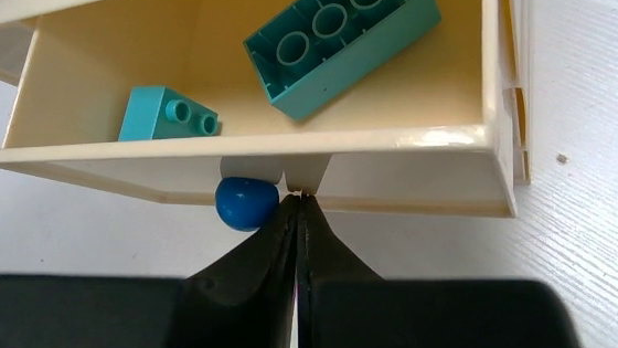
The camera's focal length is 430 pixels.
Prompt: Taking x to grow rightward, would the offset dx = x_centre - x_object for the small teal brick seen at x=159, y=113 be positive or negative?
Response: positive

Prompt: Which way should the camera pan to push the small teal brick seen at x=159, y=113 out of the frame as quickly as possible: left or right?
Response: right

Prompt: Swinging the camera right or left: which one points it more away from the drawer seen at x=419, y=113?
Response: left

